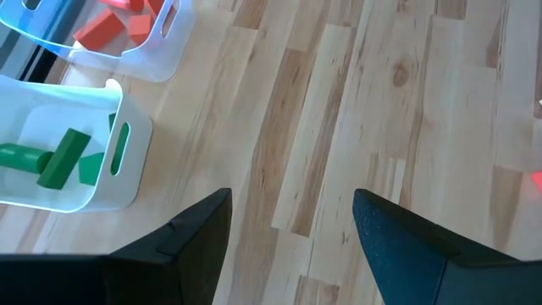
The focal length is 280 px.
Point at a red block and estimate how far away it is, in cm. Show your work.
Location: (95, 35)
Endpoints: (82, 45), (117, 18)
Apparent size = √((117 − 82)² + (45 − 18)²) = 44 px
Real size ≈ 6.2 cm
Depth = focal length × real size / apparent size = 280 × 6.2 / 44 = 39.5 cm
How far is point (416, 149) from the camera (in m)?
0.321
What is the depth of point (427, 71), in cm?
34.4
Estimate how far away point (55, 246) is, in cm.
32.4
